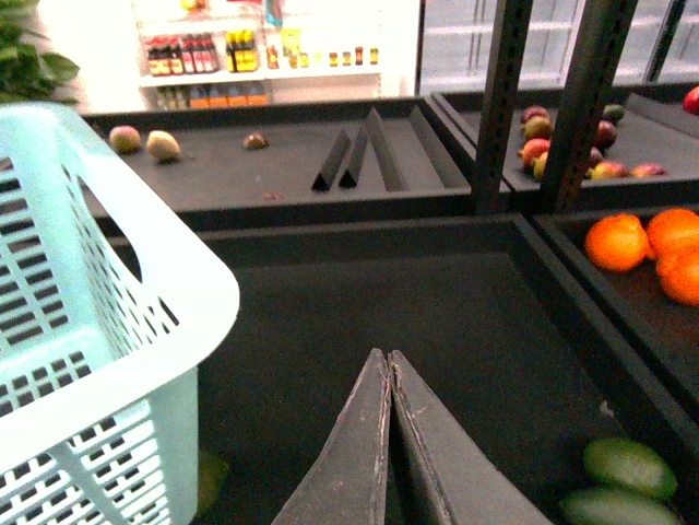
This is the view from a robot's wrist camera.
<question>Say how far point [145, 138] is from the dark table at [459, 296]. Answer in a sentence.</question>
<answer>The real-world distance between point [145, 138] and the dark table at [459, 296] is approximately 121.6 cm.</answer>
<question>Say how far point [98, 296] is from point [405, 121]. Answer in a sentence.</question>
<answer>The real-world distance between point [98, 296] and point [405, 121] is approximately 132.3 cm.</answer>
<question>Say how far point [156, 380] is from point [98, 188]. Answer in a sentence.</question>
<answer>The real-world distance between point [156, 380] and point [98, 188] is approximately 15.5 cm.</answer>
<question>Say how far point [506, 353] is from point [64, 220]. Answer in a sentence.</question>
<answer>The real-world distance between point [506, 353] and point [64, 220] is approximately 56.0 cm.</answer>
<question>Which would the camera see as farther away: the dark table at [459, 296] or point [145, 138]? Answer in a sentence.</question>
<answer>Out of the dark table at [459, 296] and point [145, 138], the one further from the camera is point [145, 138].</answer>
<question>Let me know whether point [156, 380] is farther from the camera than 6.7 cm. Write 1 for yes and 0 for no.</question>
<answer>1</answer>
